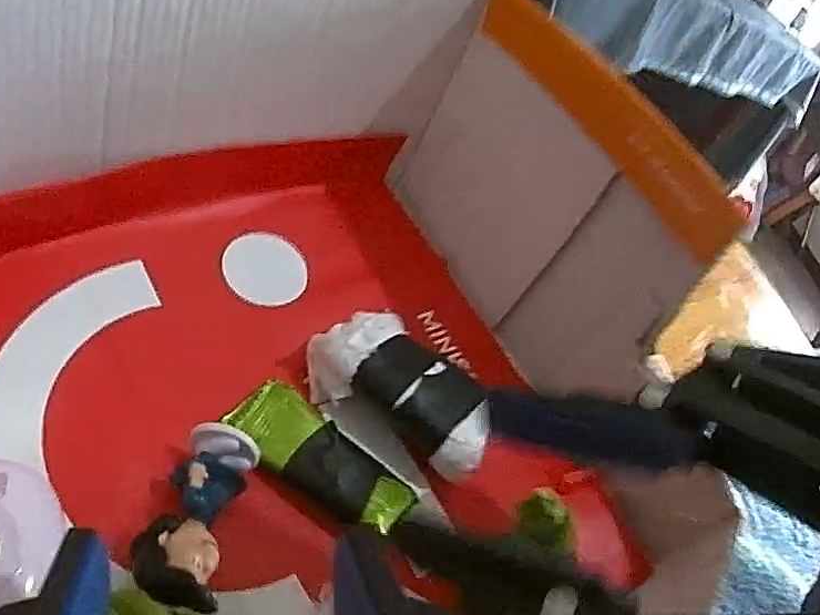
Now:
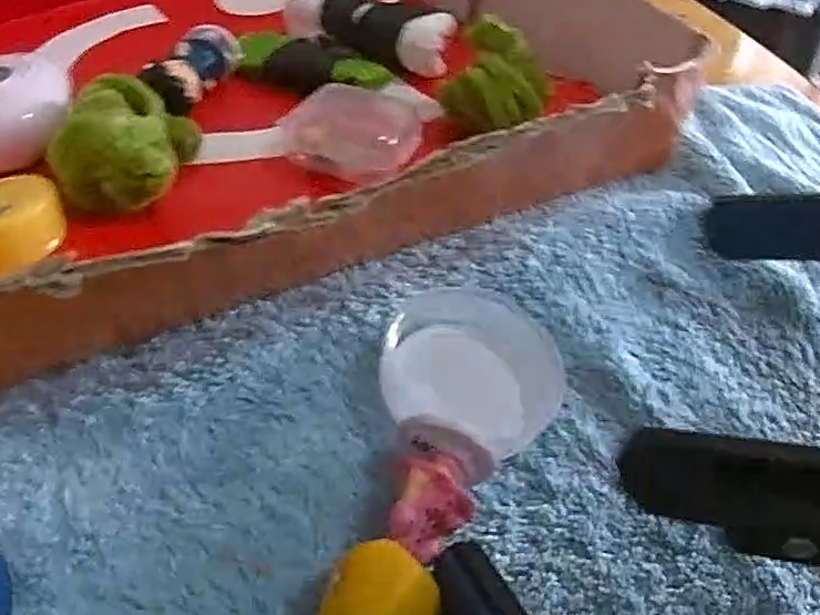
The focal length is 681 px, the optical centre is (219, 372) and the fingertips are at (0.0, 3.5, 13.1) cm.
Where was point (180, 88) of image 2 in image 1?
[206, 585]
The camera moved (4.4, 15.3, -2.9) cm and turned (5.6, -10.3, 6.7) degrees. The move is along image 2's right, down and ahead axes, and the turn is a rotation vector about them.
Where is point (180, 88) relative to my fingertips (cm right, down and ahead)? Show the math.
Match in image 1: (206, 585)
Lens distortion: large, but it has little effect on this depth
With the camera's turn undone = (206, 585) rotated by (-5.6, 10.3, -6.7) degrees = (362, 658)
Parallax in y = 658 - 88 = 570 px
Pixels from centre = 658 - 372 = 286 px
Depth = (focal length * move down - pixels from centre * move ahead) / parallax = (681 * 15.3 - 286 * (-2.9)) / 570 = (10419.3 - (-829.4)) / 570 = 11248.7 / 570 = 19.7 cm
Right of the camera ≈ -1.2 cm
Down from the camera ≈ -8.7 cm
From the fingertips = (right, down, depth) - fingertips = (-1.2, -8.7, 19.7) - (0.0, 3.5, 13.1) = (-1.2, -12.2, 6.6) cm
If I closed now, would that point be between the fingertips? no
